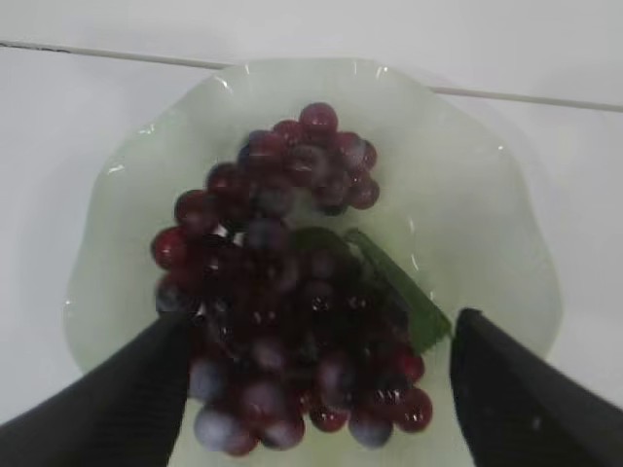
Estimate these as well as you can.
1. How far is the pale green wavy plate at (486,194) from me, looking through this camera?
28.2 centimetres.
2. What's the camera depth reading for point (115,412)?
7.9 centimetres.
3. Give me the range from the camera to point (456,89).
31.0 centimetres.
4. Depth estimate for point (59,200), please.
28.8 centimetres.
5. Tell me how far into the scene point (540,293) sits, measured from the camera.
27.6 centimetres.
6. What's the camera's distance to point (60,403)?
7.8 centimetres.
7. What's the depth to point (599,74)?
31.3 centimetres.
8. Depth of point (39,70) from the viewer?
31.0 centimetres.
